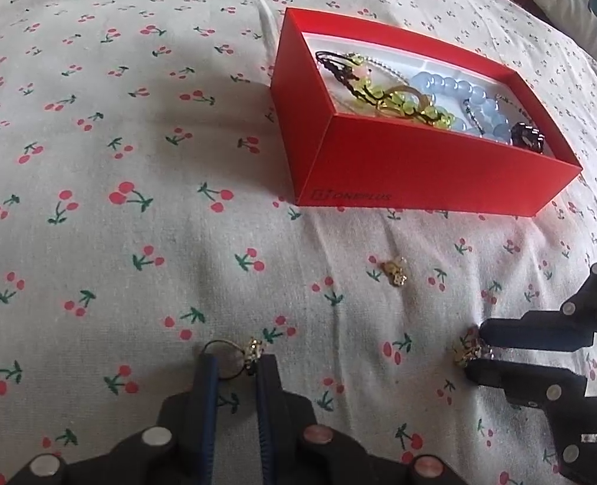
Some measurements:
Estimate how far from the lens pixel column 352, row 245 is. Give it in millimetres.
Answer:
162 mm.
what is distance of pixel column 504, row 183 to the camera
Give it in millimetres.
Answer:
175 mm.
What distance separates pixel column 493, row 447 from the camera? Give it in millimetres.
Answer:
128 mm.
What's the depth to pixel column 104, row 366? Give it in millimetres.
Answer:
106 mm.
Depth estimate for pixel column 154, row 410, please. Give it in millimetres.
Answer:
105 mm.
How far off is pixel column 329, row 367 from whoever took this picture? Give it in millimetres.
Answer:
129 mm.
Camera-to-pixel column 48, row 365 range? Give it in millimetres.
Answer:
99 mm.
